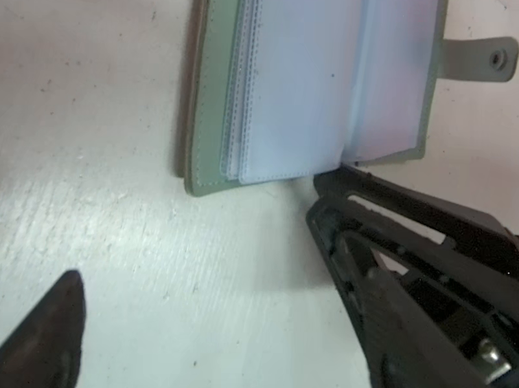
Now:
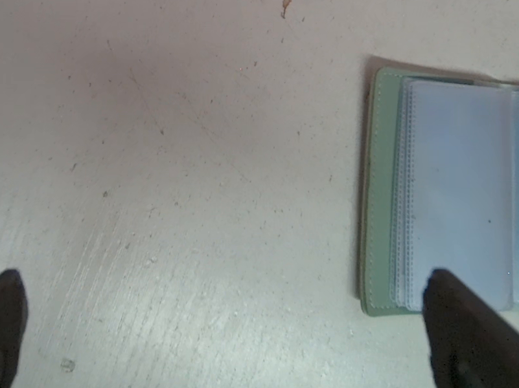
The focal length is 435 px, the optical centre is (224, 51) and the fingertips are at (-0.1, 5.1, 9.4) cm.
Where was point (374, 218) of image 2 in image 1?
[209, 74]
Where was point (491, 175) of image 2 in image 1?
[338, 24]
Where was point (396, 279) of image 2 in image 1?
[229, 149]
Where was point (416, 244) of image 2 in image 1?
[256, 104]
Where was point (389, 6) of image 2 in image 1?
out of view
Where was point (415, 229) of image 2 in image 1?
[256, 86]
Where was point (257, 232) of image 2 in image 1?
[36, 97]
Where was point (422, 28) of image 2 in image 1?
out of view
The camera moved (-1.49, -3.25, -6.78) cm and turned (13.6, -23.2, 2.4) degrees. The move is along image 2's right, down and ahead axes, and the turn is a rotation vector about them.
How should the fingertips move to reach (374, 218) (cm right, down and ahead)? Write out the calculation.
Same point in image 1: (209, 74)
Lens distortion: small, but non-square pixels can throw off triangulation
Estimated depth ~ 20.4 cm
Right of the camera ~ 7.1 cm
Down from the camera ~ 7.3 cm
From the fingertips = (right, down, depth) - fingertips = (7.1, 7.3, 20.4) - (-0.1, 5.1, 9.4) = (7.2, 2.2, 11.0) cm
Would the fingertips close on that exact spot? no
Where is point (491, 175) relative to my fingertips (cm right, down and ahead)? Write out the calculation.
Same point in image 1: (338, 24)
Lens distortion: small
With the camera's turn undone = (338, 24) rotated by (-13.6, 23.2, -2.4) degrees = (567, 125)
Shift in x = 567 - 491 = 76 px
Pixels from centre = 567 - 224 = 343 px
Depth = (focal length * move right - pixels from centre * move ahead) / shift = (435 * (-1.49) - 343 * (-6.78)) / 76 = (-648.15 - (-2325.54)) / 76 = 1677.39 / 76 = 22.1 cm
Right of the camera ~ 13.6 cm
Down from the camera ~ 5.9 cm
From the fingertips = (right, down, depth) - fingertips = (13.6, 5.9, 22.1) - (-0.1, 5.1, 9.4) = (13.7, 0.8, 12.7) cm
Would the fingertips close on that exact spot? no
